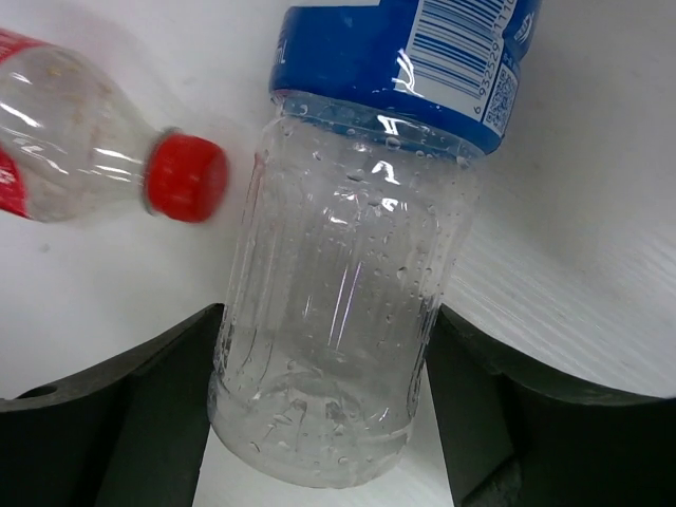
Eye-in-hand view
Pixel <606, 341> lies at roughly 14.1 cm from the camera.
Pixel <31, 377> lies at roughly 19.4 cm from the camera.
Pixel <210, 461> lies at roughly 18.0 cm from the camera.
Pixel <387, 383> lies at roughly 11.2 cm from the camera.
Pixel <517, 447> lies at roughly 7.0 cm from the camera.
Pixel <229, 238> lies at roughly 16.5 cm from the camera.
